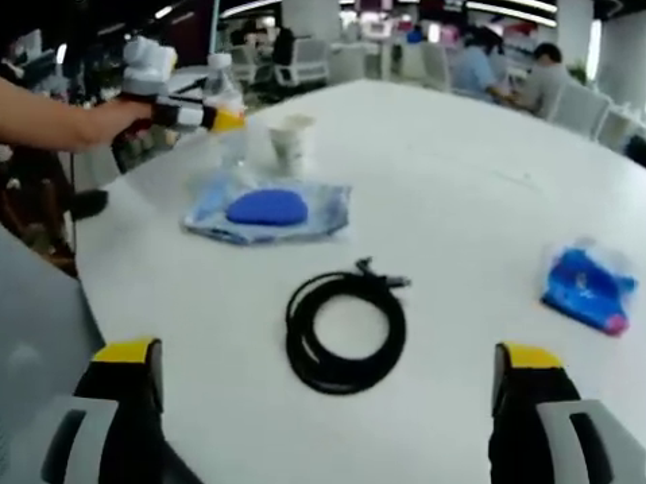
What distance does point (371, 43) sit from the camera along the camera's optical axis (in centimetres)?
298.9

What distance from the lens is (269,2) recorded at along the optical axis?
13.667 ft

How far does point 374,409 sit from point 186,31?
888 mm

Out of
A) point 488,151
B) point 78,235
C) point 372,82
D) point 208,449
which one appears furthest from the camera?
point 372,82

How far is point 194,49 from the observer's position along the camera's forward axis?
56.0cm

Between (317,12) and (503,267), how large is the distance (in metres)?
5.932

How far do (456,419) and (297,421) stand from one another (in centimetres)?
11.9

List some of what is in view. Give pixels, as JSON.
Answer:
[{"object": "coiled black cable", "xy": [344, 329]}]

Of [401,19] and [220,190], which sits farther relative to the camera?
[401,19]

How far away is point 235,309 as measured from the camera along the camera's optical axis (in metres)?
0.260

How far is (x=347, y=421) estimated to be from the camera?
0.179 metres

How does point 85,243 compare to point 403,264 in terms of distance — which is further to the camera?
point 85,243

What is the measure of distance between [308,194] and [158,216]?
23.1cm

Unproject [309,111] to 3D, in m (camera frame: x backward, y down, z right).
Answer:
(-0.720, -0.355, -0.037)

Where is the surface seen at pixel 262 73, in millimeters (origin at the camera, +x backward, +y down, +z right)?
(-3064, -2091, -766)

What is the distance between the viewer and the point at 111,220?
0.381 m

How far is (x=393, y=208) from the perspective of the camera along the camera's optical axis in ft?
1.202

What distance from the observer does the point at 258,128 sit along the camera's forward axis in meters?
0.634
